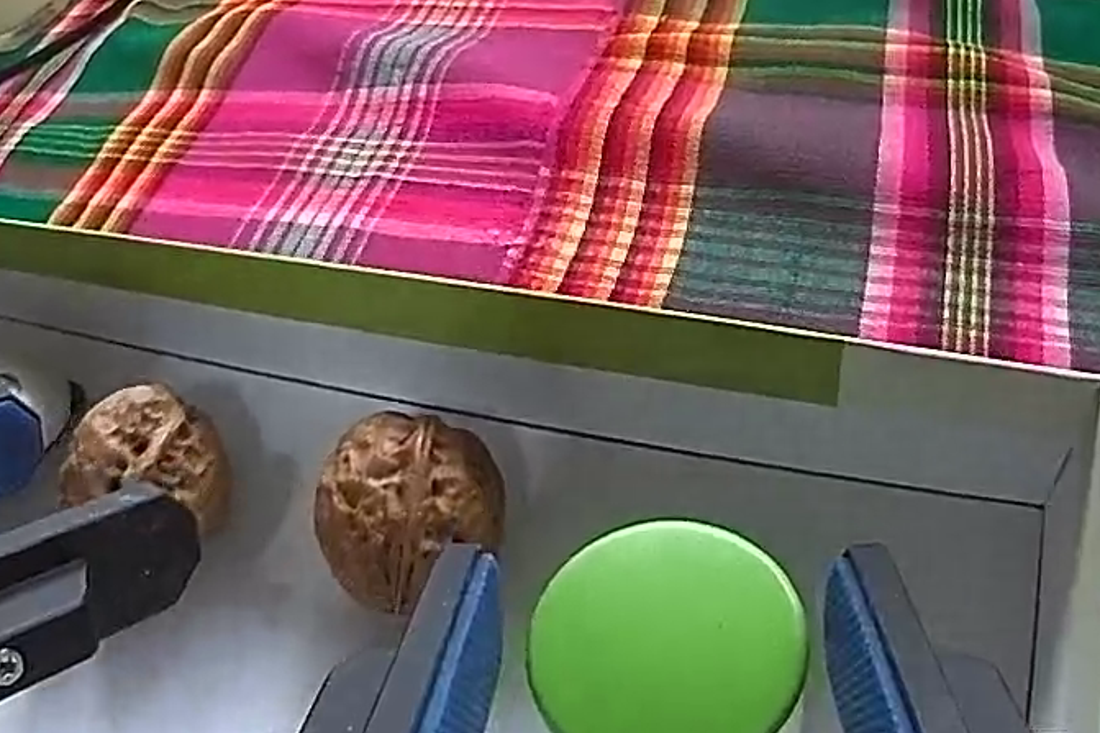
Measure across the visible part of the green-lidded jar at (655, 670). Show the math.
Physical size ≈ 3.3 cm
Edge pixels: (525, 652), (803, 691)
Size in pixels = √((803 - 525)² + (691 - 652)²) = 281 px
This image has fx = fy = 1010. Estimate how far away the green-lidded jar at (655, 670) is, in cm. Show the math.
Distance from the camera = focal length · physical size / size in pixels = 1010 · 3.3 / 281 = 11.9 cm
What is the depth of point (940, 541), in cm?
15.0
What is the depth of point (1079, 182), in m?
0.197
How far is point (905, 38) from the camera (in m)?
0.231
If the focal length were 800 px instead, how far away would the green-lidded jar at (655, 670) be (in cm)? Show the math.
Distance from the camera = focal length · physical size / size in pixels = 800 · 3.3 / 281 = 9.4 cm
